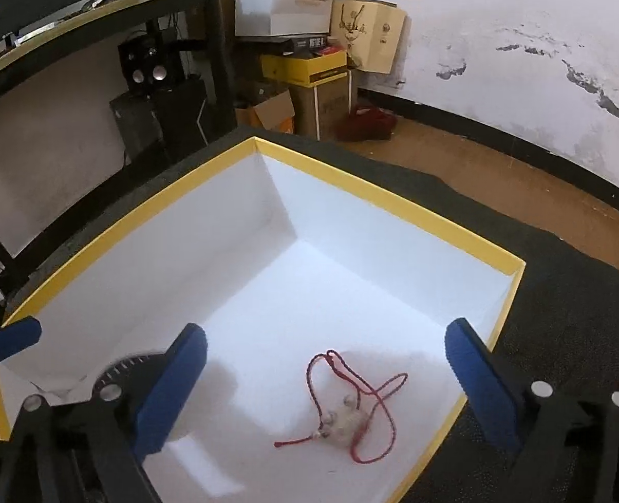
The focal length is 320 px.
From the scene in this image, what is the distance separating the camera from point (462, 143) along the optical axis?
1.295 meters

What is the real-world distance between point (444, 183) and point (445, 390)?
27.4 centimetres

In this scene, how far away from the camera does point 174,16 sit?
35.35 inches

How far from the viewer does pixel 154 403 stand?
0.237 ft

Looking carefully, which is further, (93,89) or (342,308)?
(93,89)

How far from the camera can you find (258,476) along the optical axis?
179 millimetres

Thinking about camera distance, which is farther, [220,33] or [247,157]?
[220,33]

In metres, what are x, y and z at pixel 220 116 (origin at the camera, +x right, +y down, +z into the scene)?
(-0.274, -0.404, 0.866)

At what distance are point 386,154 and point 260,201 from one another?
106.6 cm

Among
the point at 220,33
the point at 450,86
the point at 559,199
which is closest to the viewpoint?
the point at 220,33

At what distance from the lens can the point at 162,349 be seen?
24.9 cm

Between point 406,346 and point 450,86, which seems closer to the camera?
point 406,346

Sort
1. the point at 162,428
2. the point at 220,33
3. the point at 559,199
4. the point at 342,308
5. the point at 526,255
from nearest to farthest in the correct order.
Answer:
1. the point at 162,428
2. the point at 342,308
3. the point at 526,255
4. the point at 220,33
5. the point at 559,199

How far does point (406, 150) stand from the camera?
126.2 centimetres

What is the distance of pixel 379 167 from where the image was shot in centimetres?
41.6

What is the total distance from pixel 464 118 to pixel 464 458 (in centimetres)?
147.3

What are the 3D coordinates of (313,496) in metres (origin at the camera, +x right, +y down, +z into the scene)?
(0.000, 0.168, 0.168)

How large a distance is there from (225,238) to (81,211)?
3.797 feet

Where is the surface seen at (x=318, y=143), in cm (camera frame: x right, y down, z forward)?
(1.3, -17.0, 47.6)

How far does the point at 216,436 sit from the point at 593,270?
1.417ft

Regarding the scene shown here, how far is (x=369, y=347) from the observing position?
0.242m

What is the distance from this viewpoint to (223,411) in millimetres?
214

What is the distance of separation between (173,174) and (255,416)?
14.36 inches
